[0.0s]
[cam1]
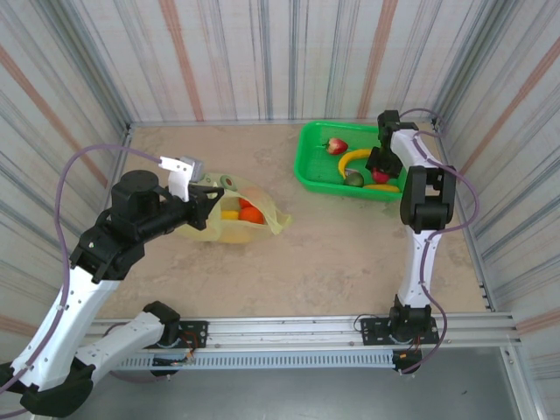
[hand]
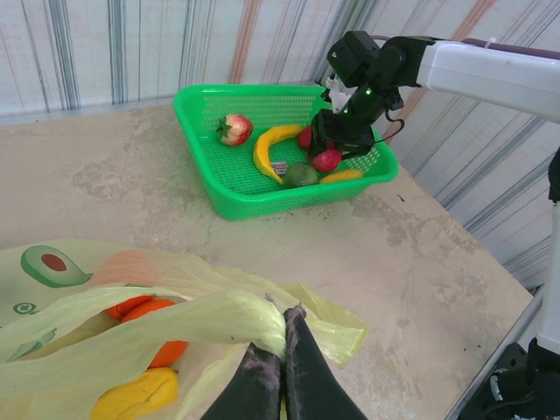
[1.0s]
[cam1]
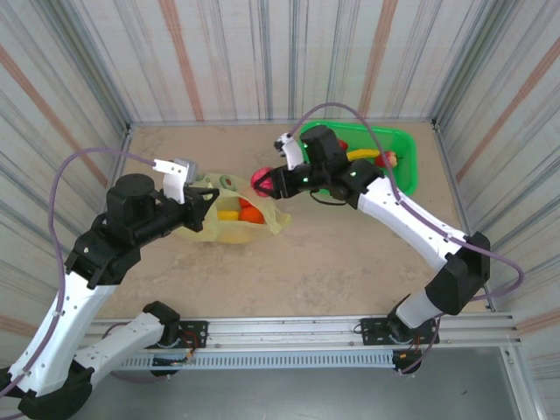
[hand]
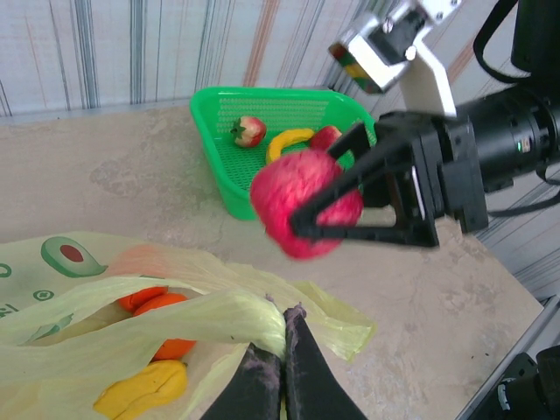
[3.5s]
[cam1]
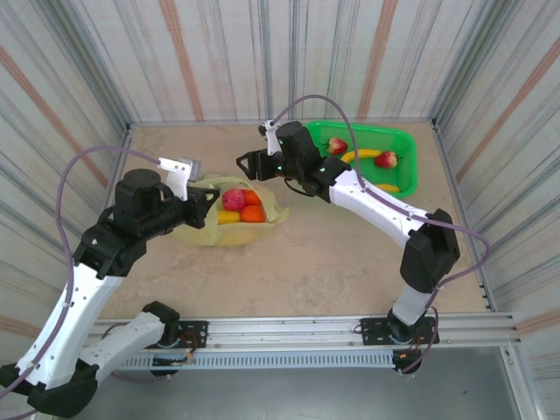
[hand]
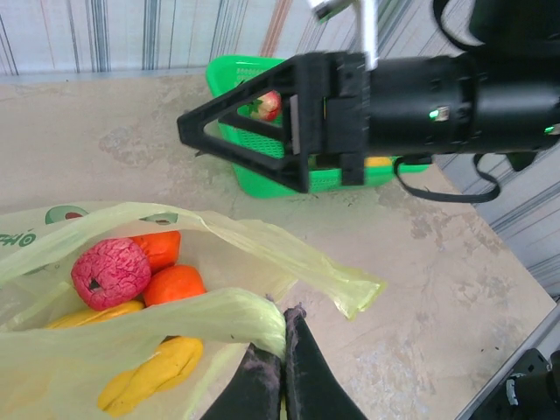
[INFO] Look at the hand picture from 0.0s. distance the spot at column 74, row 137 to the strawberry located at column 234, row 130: 0.265 m.
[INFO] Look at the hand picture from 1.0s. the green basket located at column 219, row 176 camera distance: 0.477 m.
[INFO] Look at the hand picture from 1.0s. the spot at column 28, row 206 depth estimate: 0.460 m.
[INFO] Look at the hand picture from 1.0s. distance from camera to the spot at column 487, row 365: 0.537 m.
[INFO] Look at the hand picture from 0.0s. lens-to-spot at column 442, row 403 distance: 0.473 m.
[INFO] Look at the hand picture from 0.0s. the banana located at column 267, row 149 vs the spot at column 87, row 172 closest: The spot at column 87, row 172.
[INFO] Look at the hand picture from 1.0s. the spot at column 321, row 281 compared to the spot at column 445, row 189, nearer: The spot at column 445, row 189.
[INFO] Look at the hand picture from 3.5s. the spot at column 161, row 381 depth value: 0.321 m.
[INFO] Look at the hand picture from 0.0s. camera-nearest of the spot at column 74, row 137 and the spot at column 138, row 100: The spot at column 74, row 137.
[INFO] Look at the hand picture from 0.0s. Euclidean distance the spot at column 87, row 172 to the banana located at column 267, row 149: 0.304 m.
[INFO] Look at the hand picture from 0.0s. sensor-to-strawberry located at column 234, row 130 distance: 0.613 m.
